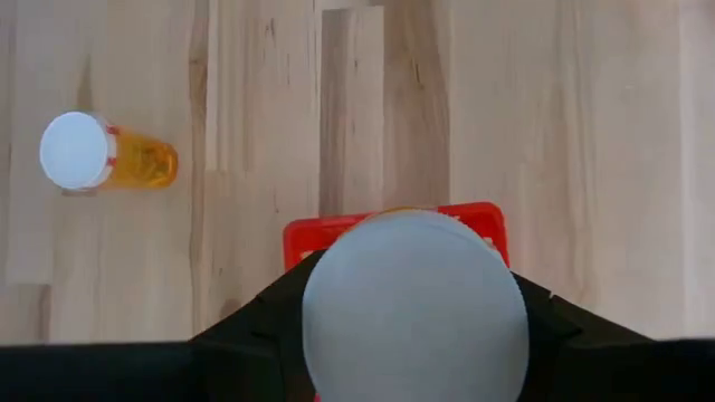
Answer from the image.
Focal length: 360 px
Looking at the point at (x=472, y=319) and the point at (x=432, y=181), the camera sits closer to the point at (x=472, y=319).
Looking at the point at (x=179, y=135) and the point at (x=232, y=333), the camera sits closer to the point at (x=232, y=333).
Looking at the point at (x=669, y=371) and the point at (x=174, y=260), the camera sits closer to the point at (x=669, y=371).
